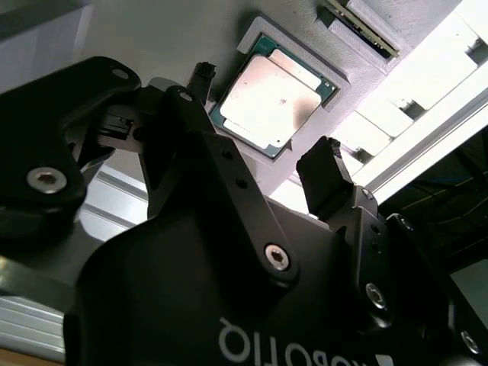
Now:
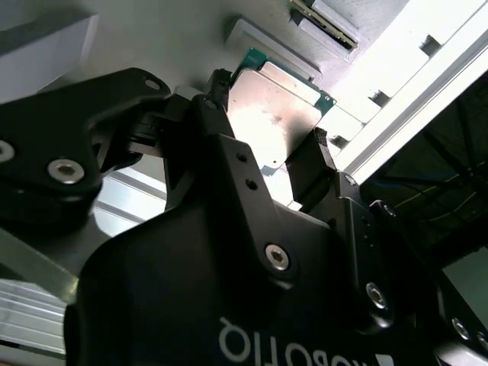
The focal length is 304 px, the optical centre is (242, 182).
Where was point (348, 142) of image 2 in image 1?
[372, 157]
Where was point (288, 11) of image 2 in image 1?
[315, 8]
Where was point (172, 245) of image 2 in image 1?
on the gripper
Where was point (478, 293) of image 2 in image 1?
[486, 302]
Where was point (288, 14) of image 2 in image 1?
[315, 13]
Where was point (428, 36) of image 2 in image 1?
[479, 40]
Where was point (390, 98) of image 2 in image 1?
[425, 111]
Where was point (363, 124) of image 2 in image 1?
[391, 138]
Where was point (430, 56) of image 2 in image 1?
[479, 64]
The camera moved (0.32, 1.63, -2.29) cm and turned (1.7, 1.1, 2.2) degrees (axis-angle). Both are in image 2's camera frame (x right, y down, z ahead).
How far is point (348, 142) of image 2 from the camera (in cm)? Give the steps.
In image 1: (372, 157)
Lens distortion: small
Without the rotation = (372, 157) rotated by (-1.7, -1.1, -2.2) degrees = (364, 161)
Disparity in y = 161 - 142 = 19 px
Pixels from centre = 161 - 182 = -21 px
Depth = (focal length * move down - pixels from centre * move ahead) / disparity = (304 * 1.63 - (-21) * (-2.29)) / 19 = (495.52 - 48.09) / 19 = 447.43 / 19 = 23.5 cm
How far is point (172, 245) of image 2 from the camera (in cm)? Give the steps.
In image 1: it moves with the camera, so can't triangulate
Depth by eye ≈ 6.8 cm
